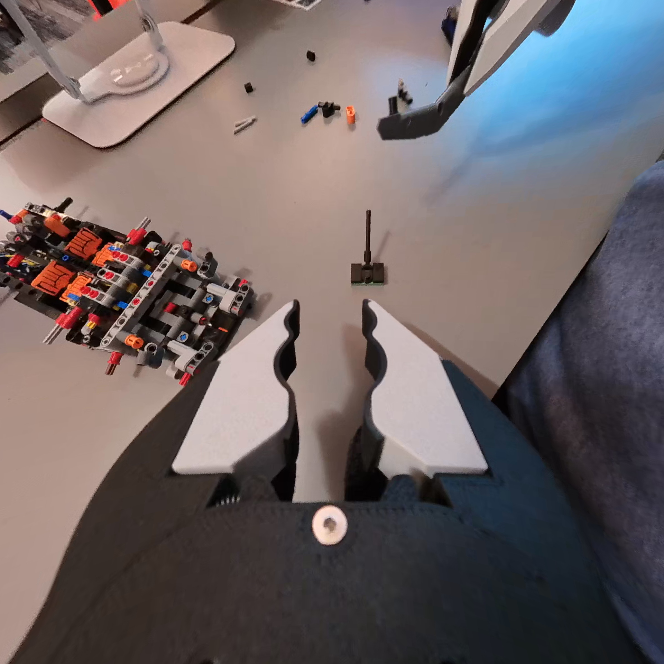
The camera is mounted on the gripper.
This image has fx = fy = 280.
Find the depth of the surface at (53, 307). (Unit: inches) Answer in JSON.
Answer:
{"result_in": 8.6}
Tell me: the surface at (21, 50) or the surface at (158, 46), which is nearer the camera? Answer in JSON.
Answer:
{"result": "surface at (158, 46)"}
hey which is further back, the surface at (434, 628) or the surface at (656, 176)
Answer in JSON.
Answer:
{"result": "surface at (656, 176)"}
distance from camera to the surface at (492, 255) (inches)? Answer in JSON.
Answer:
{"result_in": 8.0}
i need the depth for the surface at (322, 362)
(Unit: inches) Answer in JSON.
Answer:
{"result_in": 7.5}
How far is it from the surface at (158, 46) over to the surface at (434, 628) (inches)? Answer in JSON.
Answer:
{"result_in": 23.2}
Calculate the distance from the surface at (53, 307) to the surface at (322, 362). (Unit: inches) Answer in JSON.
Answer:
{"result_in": 8.5}
